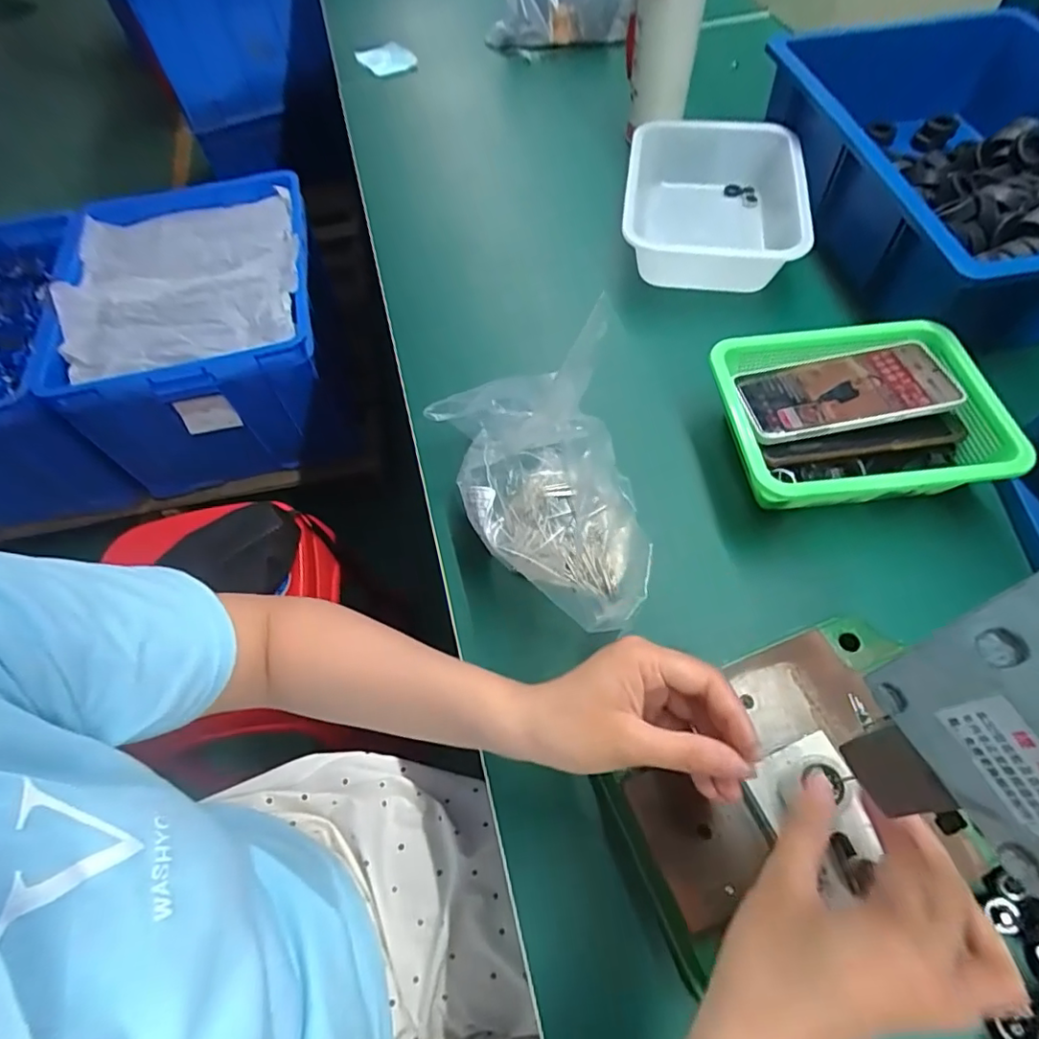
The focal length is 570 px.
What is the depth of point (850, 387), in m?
0.47
